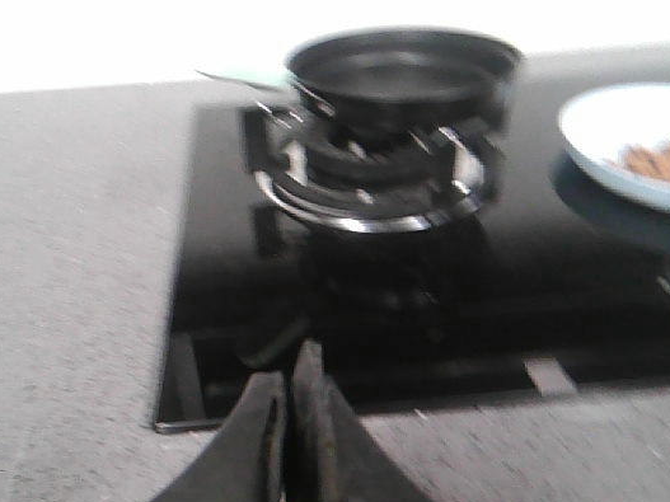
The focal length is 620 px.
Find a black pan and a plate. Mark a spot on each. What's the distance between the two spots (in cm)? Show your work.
Black pan: pixel (383, 79), depth: about 48.9 cm
Plate: pixel (609, 120), depth: about 53.0 cm
Offset in the image plane: about 19.7 cm
Depth offset = 53.0 - 48.9 = 4.1 cm
Distance = sqrt(offset in the image plane^2 + depth offset^2) = sqrt(19.7^2 + 4.1^2) = 20.1 cm
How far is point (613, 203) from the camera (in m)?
0.44
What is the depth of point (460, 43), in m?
0.48
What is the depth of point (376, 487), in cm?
7.9
